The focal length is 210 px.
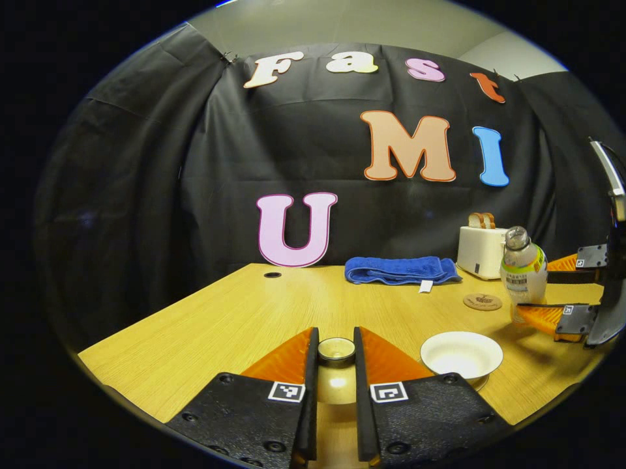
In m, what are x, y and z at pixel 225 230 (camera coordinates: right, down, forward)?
(-0.344, -0.020, 0.772)

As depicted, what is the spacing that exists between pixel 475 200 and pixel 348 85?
0.738 m

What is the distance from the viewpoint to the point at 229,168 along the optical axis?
2.511ft

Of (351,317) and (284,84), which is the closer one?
(351,317)

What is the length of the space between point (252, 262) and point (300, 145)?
0.543 meters

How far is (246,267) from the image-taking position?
2.339 ft

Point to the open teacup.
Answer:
[461,355]

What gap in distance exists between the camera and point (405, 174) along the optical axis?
2.111 feet

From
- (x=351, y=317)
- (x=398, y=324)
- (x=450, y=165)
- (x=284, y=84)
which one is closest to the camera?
(x=398, y=324)

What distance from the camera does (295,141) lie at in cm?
72.8

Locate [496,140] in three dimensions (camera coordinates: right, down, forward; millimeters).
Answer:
(743, -462, 525)

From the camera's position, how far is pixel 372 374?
0.266ft

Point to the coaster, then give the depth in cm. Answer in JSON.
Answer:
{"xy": [482, 301], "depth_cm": 29.5}

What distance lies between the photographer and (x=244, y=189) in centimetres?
77.8

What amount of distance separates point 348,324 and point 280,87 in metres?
1.032

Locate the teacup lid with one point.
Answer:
(336, 350)

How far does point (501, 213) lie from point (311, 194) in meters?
0.756

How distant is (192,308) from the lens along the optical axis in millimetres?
329

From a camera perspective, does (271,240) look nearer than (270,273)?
No

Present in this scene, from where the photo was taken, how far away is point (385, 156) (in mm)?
645
